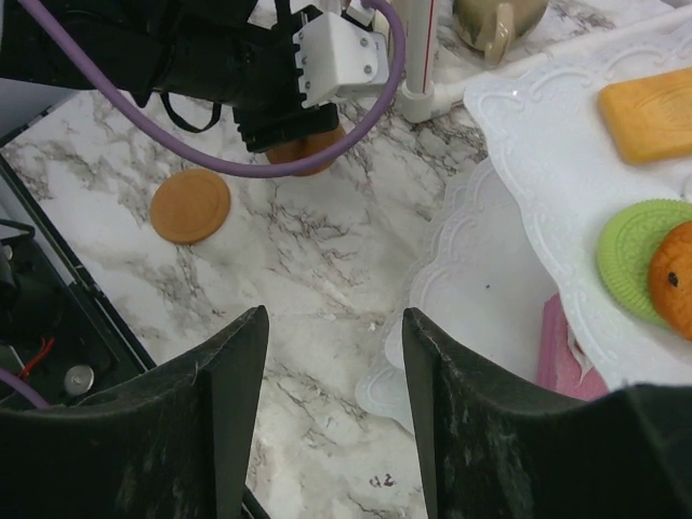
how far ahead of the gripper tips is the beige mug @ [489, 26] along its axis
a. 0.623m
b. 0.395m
b. 0.395m
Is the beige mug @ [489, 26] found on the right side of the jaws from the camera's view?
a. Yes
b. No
a. Yes
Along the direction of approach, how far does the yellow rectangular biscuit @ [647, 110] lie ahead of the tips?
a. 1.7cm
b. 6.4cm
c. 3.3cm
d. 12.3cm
b. 6.4cm
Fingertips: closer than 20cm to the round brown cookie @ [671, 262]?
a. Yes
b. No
a. Yes
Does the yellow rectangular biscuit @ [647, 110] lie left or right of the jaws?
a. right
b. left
a. right
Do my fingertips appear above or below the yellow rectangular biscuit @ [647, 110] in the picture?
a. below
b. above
a. below
